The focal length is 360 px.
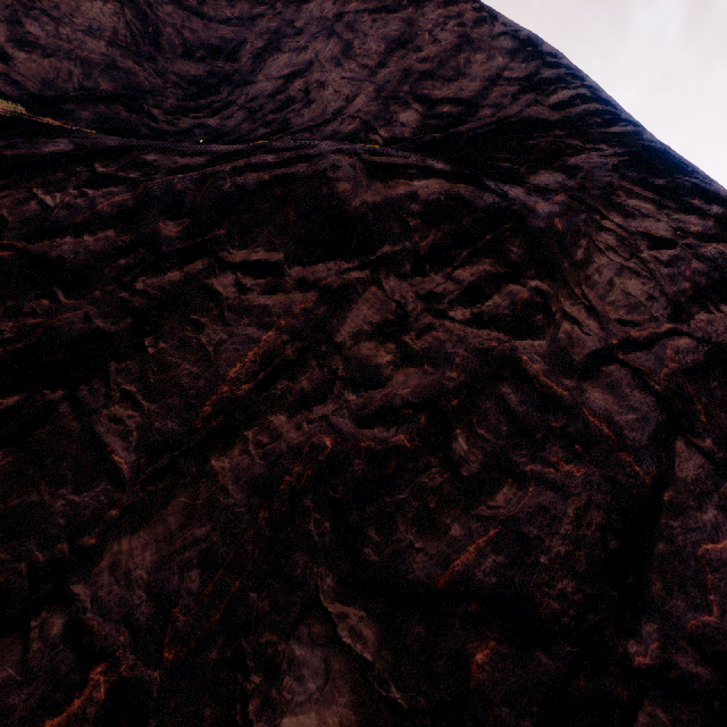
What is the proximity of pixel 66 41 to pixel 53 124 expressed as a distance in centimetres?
366

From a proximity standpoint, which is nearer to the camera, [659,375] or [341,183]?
[659,375]

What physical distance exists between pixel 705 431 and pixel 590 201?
84.8 inches

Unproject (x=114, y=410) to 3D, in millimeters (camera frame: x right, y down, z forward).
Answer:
(-1221, 231, 1780)

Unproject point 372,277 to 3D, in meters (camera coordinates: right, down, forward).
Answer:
(0.06, -0.56, 2.36)

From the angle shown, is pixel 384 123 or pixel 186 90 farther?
pixel 186 90

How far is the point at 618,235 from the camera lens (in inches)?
112

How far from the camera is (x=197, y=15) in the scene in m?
7.22

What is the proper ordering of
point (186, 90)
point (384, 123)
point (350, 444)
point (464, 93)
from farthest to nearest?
point (186, 90) > point (464, 93) > point (384, 123) > point (350, 444)

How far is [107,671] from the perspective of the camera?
1.18 metres

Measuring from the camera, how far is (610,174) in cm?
356

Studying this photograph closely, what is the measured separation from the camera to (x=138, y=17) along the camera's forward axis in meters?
6.63

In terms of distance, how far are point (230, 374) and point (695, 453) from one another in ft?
7.99

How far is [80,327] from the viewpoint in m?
2.02

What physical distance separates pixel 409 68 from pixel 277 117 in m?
2.27

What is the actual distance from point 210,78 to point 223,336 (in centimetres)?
737

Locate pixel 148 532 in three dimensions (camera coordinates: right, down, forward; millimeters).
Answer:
(-877, 687, 1480)

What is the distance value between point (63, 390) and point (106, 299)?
0.63 m

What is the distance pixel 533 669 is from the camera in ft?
4.04

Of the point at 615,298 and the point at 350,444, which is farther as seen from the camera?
the point at 615,298

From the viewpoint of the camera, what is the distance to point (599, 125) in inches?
177

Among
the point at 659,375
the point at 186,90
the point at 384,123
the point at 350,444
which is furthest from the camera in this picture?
the point at 186,90

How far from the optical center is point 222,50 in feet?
23.3
